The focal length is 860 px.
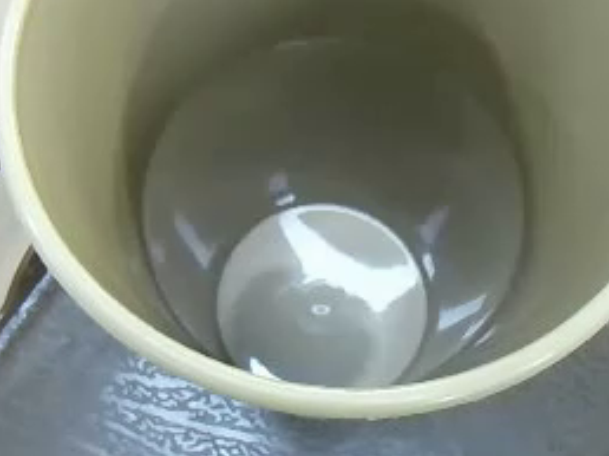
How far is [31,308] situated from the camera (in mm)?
254

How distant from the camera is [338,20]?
6.53 inches

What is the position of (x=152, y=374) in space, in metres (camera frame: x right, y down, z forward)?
(-0.046, 0.043, 0.249)

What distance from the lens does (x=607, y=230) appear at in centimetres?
11.6

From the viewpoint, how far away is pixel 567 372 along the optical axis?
0.250m

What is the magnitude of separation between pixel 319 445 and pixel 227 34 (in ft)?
0.426

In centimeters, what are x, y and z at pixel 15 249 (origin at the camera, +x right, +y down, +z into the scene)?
(-9.1, 0.5, 25.9)

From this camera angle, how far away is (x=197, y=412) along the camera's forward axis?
0.246 meters

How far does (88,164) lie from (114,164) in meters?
0.016

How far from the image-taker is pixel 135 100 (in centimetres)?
15.2

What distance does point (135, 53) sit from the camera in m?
0.142

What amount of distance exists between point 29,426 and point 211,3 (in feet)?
0.495

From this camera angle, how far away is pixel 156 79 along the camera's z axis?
15.6 centimetres

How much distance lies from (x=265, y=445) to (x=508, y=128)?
127 millimetres

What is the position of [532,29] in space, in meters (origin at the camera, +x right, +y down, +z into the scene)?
(0.038, -0.034, 0.140)

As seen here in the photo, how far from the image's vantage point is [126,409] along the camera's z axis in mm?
246
